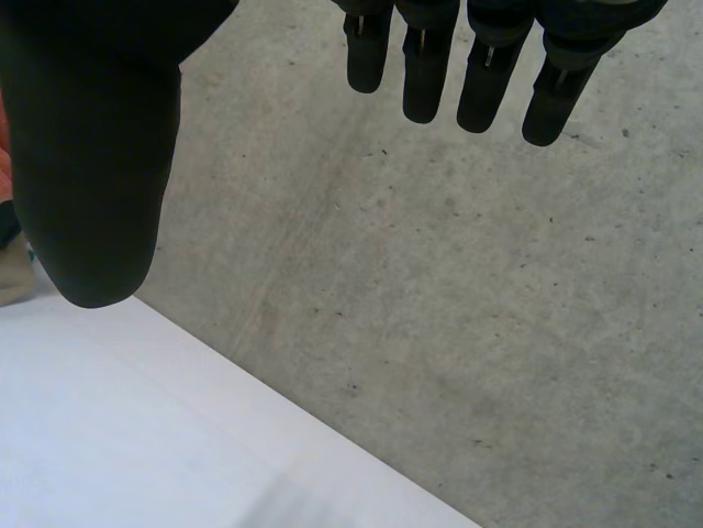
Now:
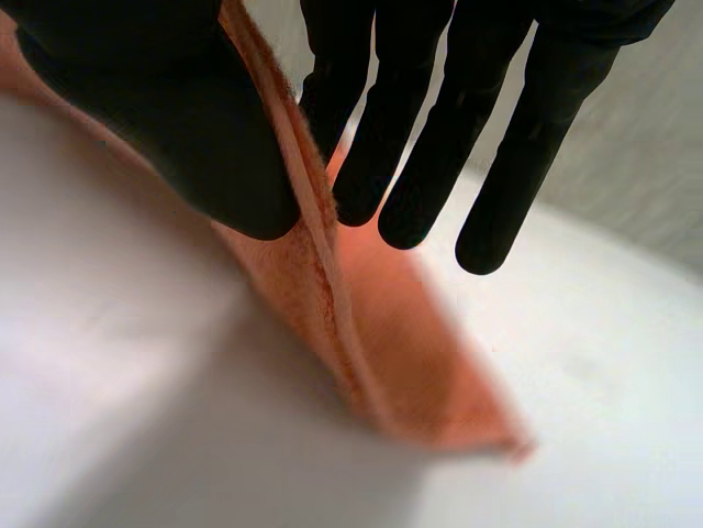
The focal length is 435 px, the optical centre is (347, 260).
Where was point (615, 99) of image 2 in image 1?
[517, 412]
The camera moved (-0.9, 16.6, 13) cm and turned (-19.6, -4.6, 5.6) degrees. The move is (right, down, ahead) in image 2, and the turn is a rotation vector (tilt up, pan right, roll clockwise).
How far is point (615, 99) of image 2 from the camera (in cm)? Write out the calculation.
In image 1: (517, 412)
Lens distortion: small
Without the rotation = (517, 412) rotated by (19.6, 4.6, -5.6) degrees = (556, 242)
Shift in y = 242 - 99 = 143 px
Pixels from centre = 242 - 260 = -18 px
Depth = (focal length * move down - pixels from centre * move ahead) / shift = (435 * 16.6 - (-18) * 13) / 143 = (7221 - (-234)) / 143 = 7455 / 143 = 52.1 cm
